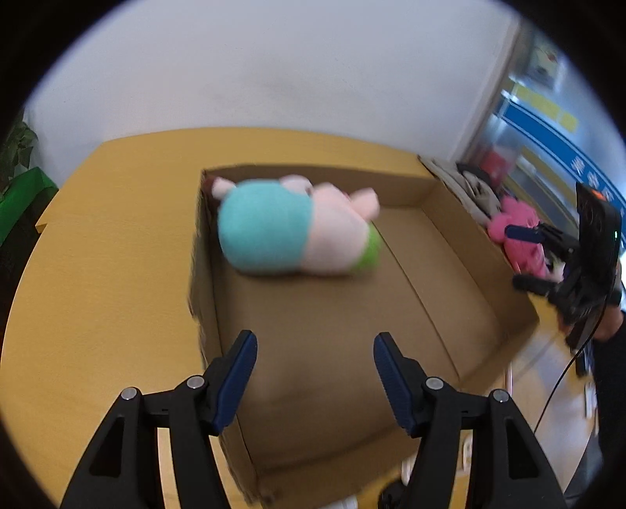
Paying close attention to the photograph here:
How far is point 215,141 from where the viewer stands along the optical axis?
523 mm

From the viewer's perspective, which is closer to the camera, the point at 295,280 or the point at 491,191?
the point at 295,280

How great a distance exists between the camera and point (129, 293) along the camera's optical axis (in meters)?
0.232

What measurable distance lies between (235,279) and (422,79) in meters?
0.865

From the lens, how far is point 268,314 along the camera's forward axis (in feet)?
0.843

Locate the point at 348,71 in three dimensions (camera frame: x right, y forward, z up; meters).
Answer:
(0.099, 0.540, 0.602)

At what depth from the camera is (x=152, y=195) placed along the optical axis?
1.130 ft

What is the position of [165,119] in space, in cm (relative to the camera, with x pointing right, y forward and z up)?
(-46.2, 52.0, 46.0)

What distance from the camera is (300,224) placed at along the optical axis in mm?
241

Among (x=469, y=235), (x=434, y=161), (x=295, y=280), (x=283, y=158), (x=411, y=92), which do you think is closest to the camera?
(x=295, y=280)

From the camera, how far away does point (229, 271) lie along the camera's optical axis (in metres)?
0.279

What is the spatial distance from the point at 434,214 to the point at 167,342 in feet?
1.711

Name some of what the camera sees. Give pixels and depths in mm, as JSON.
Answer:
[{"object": "cardboard box", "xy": [481, 250], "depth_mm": 371}, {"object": "plush toy", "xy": [293, 231], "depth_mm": 240}]

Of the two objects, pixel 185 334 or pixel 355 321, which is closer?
pixel 185 334

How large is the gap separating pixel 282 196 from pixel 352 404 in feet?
0.741

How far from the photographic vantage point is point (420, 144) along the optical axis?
2.623ft

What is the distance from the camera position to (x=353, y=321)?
0.913 ft

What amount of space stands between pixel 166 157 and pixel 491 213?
89.5cm
